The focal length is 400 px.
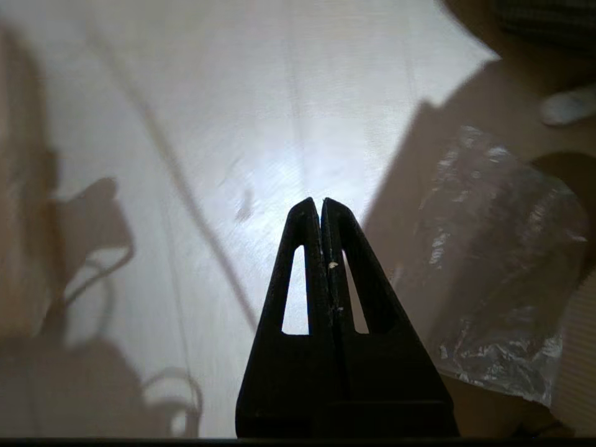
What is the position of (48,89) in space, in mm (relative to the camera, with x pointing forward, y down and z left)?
(491, -169, 314)

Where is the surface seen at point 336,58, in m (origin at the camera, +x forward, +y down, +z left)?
(0.600, -0.246, -0.057)

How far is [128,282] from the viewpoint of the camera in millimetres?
534

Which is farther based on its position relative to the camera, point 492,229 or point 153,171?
point 492,229

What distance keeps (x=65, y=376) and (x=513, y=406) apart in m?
0.712

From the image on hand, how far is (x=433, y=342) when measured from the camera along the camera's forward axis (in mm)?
667

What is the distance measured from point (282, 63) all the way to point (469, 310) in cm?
50.2

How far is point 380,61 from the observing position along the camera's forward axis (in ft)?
2.040

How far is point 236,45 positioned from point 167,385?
48.6 cm

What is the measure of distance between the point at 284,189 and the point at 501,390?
1.550ft

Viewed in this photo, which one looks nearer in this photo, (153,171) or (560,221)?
(153,171)

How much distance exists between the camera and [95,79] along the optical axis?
0.506 metres

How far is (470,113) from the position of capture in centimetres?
67.9

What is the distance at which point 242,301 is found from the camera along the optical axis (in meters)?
0.580

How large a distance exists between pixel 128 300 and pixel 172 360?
0.345ft

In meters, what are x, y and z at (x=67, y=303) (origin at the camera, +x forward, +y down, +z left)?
(0.514, 0.105, 0.303)

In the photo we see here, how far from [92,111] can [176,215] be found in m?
0.170

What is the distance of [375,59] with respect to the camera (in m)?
0.619

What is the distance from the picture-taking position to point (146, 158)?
0.531m

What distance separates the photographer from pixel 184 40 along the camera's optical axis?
534 mm
